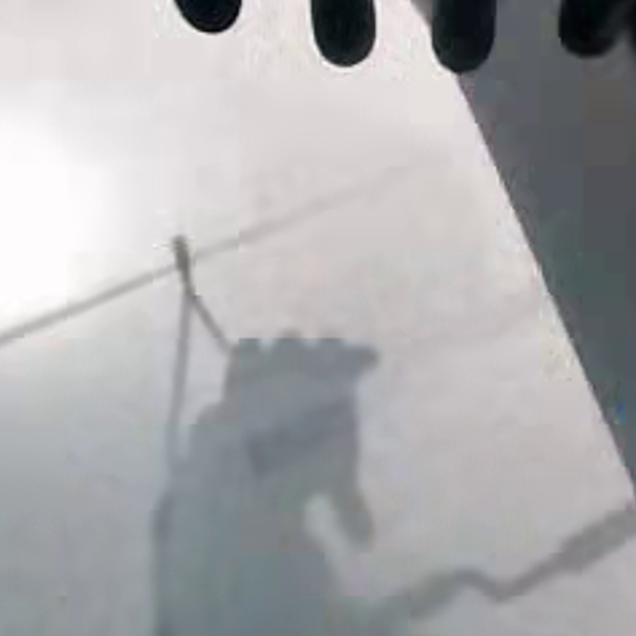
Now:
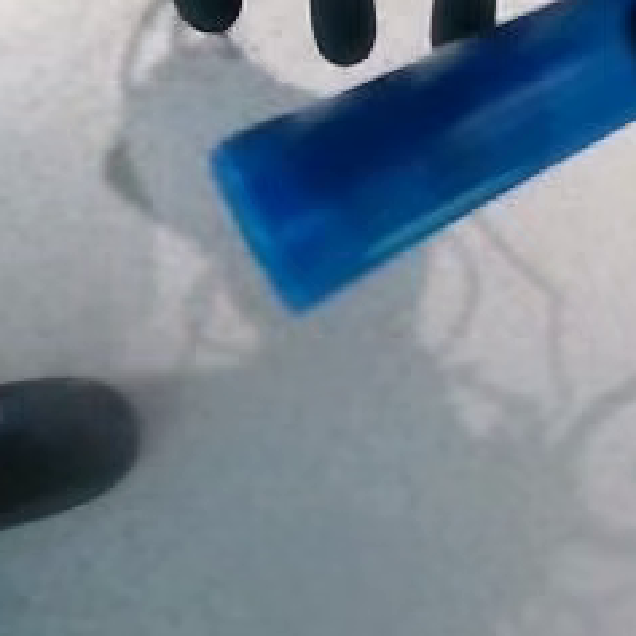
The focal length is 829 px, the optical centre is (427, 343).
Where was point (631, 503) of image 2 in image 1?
out of view
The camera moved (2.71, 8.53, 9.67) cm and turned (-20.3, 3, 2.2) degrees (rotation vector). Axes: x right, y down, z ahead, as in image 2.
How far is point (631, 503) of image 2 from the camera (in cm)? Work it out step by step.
In image 1: out of view, so can't triangulate
Depth by eye ≈ 59.1 cm
